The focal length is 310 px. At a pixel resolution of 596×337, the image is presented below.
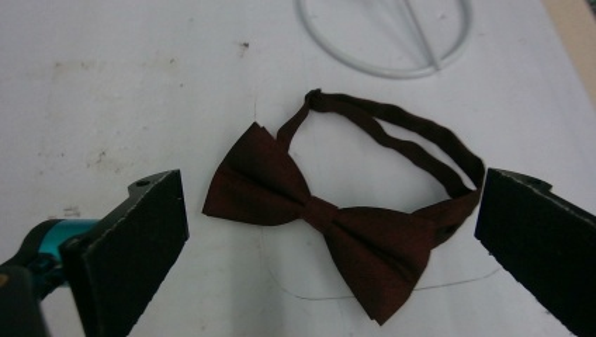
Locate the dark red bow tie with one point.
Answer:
(331,216)

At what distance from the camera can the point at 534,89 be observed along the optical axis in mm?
221

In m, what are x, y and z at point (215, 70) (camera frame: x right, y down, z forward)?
(-0.054, -0.065, 0.203)

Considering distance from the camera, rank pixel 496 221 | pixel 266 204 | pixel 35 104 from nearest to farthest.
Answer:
1. pixel 496 221
2. pixel 266 204
3. pixel 35 104

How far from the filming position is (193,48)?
0.681 ft

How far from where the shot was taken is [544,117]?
0.213m

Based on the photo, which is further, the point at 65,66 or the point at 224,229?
the point at 65,66

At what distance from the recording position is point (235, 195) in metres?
0.163

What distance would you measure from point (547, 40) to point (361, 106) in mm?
173

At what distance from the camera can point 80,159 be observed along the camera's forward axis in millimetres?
173

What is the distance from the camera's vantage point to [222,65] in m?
0.205

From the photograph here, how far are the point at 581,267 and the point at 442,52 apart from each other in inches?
7.90

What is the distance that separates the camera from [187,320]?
149 mm

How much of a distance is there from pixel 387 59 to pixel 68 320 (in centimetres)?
24.1

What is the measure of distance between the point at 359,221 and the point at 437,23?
17.8cm

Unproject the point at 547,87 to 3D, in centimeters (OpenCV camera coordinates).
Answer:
(18.4, -5.9, 22.3)

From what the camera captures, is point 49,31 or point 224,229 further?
point 49,31

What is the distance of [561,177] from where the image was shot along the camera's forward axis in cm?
19.6
